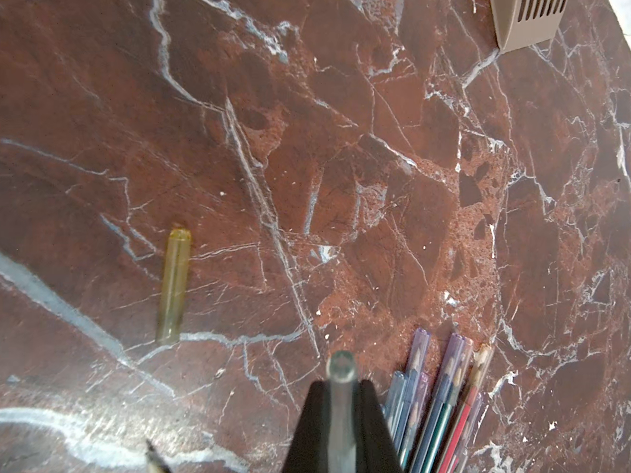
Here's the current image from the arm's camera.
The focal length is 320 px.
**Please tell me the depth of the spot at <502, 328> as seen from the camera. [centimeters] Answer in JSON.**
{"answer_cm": 27.0}

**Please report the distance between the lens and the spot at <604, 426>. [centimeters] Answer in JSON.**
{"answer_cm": 38.5}

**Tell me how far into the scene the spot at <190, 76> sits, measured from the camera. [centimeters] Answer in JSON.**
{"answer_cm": 14.6}

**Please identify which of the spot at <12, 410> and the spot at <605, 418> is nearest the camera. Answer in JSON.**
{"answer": "spot at <12, 410>"}

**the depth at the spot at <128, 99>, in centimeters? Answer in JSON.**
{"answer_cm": 13.8}

